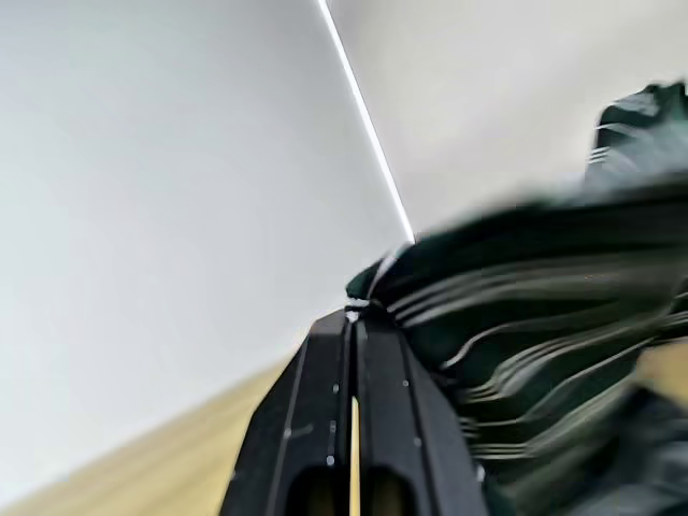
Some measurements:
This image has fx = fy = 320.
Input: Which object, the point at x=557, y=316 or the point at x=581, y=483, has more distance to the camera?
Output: the point at x=581, y=483
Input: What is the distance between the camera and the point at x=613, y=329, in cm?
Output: 9.2 cm
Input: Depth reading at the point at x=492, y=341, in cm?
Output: 8.7 cm
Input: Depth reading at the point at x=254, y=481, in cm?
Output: 5.1 cm
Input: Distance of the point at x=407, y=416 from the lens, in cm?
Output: 5.9 cm
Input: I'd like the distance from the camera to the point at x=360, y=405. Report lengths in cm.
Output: 6.1 cm
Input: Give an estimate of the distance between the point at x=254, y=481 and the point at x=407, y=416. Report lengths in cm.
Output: 2.7 cm
